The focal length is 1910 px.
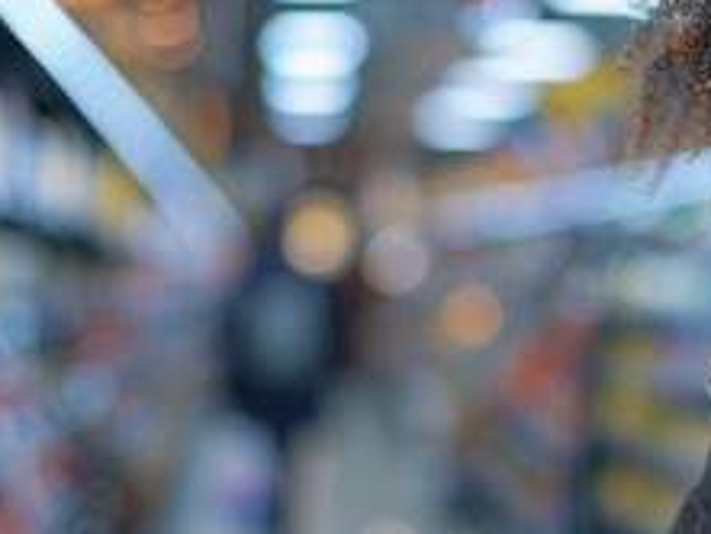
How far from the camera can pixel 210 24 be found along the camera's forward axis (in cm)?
1893

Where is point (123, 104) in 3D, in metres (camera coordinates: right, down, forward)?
(-0.84, -0.59, 7.16)

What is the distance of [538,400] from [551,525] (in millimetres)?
1106

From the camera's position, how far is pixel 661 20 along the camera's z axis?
5.18 feet

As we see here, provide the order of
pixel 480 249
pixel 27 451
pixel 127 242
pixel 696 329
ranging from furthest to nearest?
pixel 480 249 → pixel 127 242 → pixel 696 329 → pixel 27 451

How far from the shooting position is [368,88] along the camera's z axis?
2459cm

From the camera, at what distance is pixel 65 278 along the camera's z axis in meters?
7.10

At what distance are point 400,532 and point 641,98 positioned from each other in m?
10.2

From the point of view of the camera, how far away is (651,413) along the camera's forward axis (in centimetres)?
762

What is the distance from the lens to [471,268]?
16.0 metres

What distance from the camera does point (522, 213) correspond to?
13141 millimetres

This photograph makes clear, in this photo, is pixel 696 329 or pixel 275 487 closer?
pixel 696 329

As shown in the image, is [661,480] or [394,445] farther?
[394,445]

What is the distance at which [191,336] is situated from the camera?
60.6 ft

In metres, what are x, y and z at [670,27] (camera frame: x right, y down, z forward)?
(0.26, -0.20, 1.56)

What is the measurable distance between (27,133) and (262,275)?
4346mm

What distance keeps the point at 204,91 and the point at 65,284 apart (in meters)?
14.9

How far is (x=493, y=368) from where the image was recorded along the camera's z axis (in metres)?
12.2

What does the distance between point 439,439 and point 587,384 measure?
6.35m

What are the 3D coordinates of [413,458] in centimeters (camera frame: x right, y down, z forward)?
(52, 174, 1734)

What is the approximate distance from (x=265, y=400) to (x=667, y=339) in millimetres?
3055

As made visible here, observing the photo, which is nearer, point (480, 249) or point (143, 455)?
point (143, 455)

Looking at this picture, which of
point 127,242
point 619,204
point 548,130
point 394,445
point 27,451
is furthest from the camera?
point 394,445
